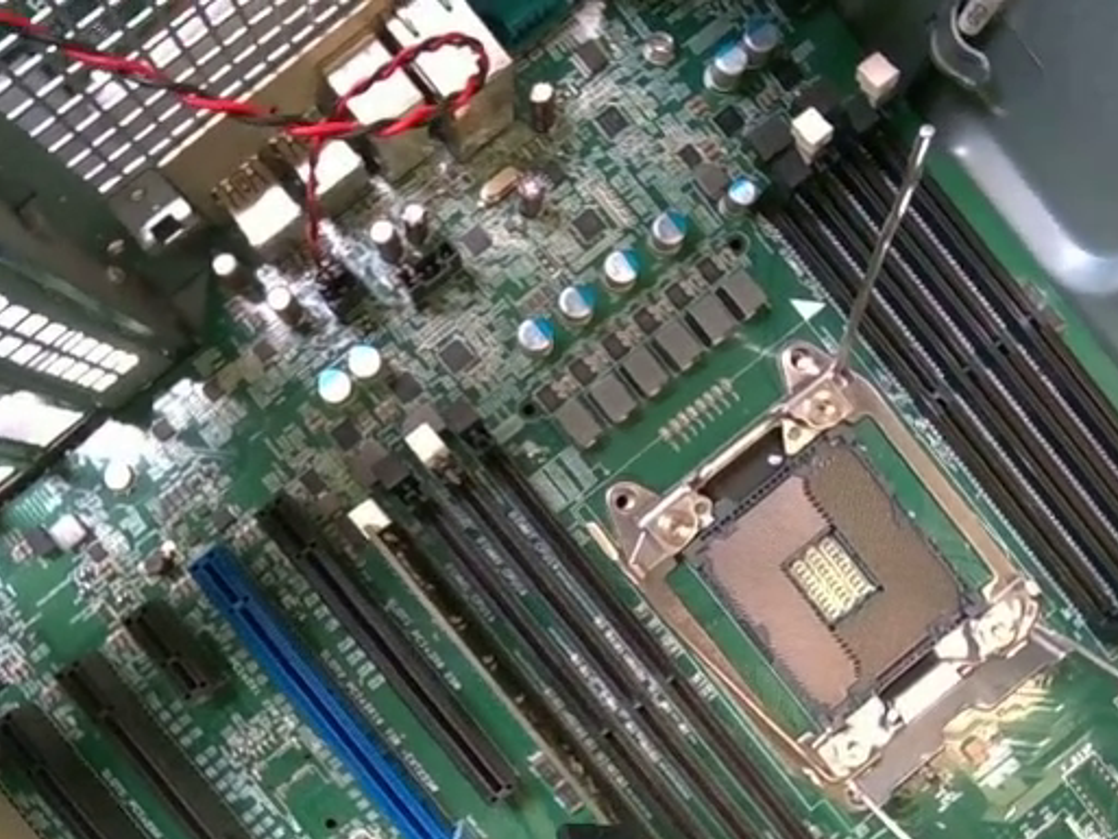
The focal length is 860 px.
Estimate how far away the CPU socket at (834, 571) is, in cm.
21.9
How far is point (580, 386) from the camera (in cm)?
21.4
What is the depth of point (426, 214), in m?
0.203
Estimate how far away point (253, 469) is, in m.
0.213
